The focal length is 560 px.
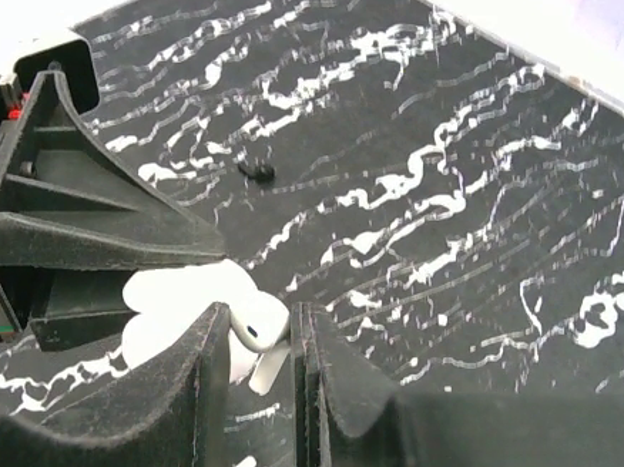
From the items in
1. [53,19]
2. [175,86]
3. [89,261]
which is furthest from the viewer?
[53,19]

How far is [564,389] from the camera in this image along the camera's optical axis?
33.7 cm

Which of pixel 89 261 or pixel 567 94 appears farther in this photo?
pixel 567 94

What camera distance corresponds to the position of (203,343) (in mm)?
106

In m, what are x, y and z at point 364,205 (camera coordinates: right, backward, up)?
(0.039, -0.431, 0.021)

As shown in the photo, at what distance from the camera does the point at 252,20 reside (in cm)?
59.1

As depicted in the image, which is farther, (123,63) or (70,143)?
(123,63)

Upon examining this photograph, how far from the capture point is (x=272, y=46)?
1.846 feet

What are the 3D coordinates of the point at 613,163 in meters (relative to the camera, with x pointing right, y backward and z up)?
(0.236, -0.445, 0.055)

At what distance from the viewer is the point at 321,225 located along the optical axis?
421 millimetres

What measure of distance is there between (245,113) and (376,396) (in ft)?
1.47

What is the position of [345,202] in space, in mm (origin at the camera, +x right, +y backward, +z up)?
(25, -433, 23)

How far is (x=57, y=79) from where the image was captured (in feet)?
0.78

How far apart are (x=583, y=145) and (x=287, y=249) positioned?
0.836 feet

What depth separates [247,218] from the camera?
16.89 inches

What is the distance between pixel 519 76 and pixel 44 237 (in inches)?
17.97

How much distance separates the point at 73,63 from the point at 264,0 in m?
0.38

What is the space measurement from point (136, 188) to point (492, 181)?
306mm

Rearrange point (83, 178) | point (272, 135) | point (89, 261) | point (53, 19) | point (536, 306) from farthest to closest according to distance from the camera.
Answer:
point (53, 19)
point (272, 135)
point (536, 306)
point (83, 178)
point (89, 261)

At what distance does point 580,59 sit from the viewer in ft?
1.70

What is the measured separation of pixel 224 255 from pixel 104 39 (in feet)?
1.57

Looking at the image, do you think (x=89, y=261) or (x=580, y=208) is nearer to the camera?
(x=89, y=261)

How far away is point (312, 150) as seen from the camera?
47.0cm
